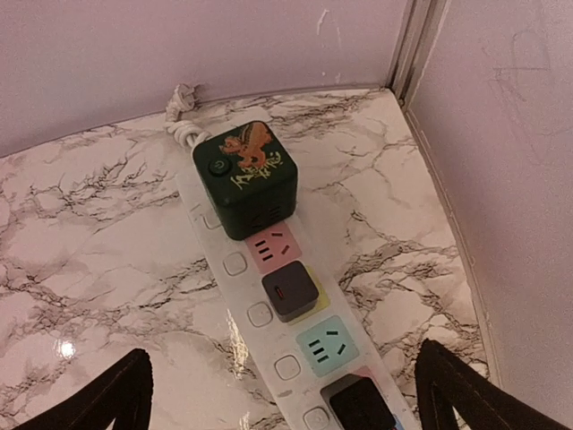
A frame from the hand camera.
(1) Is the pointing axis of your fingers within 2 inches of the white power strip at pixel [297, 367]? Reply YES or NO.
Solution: NO
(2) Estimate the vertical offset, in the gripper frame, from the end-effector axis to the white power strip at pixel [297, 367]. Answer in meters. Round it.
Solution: down 0.09
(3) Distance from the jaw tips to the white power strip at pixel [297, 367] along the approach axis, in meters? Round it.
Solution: 0.06
